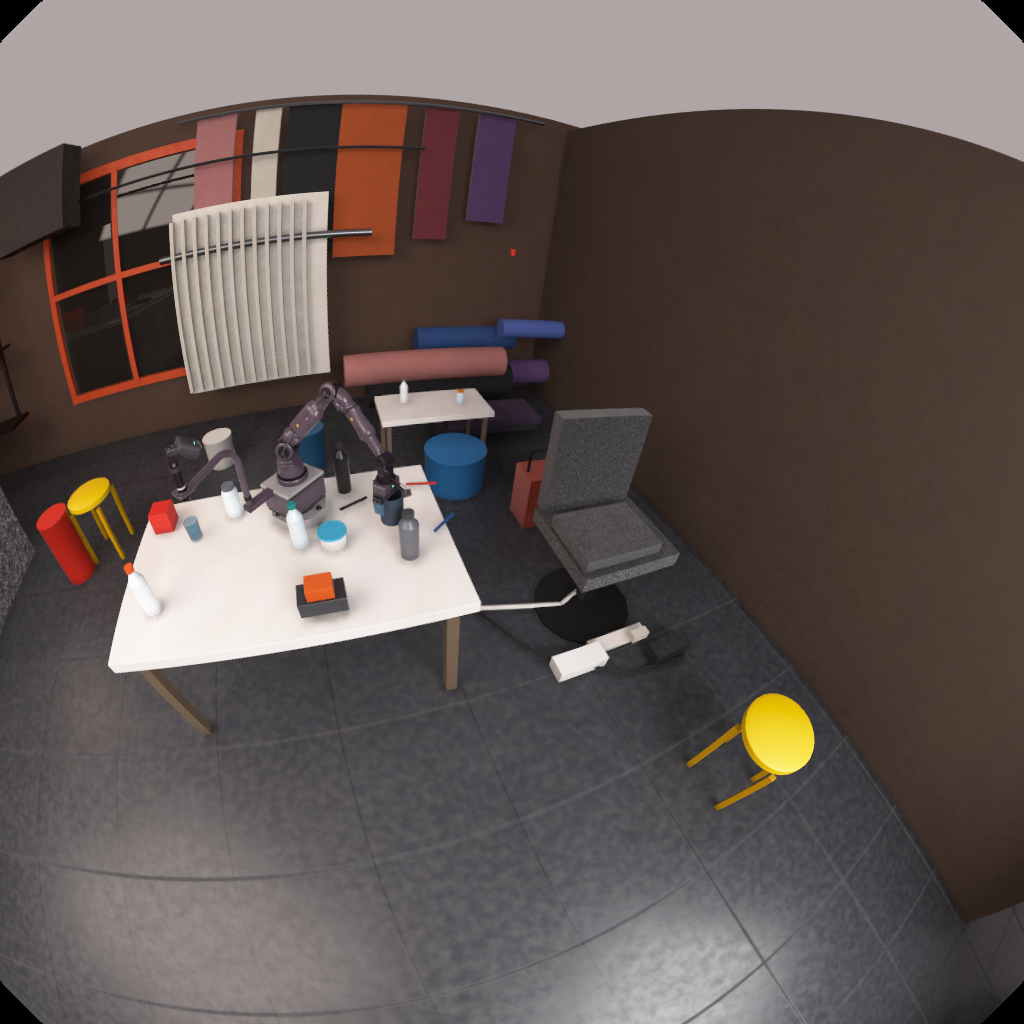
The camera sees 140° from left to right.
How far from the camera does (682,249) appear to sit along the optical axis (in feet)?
7.530

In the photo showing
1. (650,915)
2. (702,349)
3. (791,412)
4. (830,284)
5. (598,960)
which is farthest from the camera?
(702,349)

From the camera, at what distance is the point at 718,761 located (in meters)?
1.585

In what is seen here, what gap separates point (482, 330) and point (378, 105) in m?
2.428

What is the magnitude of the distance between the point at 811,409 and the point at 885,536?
767 mm

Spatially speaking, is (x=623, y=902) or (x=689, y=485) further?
(x=689, y=485)

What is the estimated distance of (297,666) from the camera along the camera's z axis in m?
1.745

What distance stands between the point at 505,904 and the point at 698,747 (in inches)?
44.63

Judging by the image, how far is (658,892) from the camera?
1101mm

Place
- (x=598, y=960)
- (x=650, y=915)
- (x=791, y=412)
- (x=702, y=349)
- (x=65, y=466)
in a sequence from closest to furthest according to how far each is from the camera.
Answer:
(x=598, y=960)
(x=650, y=915)
(x=791, y=412)
(x=702, y=349)
(x=65, y=466)

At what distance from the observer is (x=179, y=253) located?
214.4 centimetres

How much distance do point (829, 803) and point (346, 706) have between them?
247.2 cm

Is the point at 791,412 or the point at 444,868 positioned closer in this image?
the point at 444,868

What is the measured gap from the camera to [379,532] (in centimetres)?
155.6

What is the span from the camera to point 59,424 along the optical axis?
250.4 centimetres

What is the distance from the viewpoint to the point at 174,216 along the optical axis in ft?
6.385

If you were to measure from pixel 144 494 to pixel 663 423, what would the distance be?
13.603ft

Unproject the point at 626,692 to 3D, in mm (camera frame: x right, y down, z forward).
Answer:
(565, 890, 1882)

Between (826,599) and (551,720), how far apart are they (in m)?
1.627

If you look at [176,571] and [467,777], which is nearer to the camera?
[176,571]

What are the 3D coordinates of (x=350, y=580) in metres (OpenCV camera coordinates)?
(-0.554, 0.235, 1.351)

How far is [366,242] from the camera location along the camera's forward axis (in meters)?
2.958

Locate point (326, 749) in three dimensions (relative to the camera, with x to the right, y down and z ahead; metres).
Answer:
(-0.789, 1.010, 1.462)
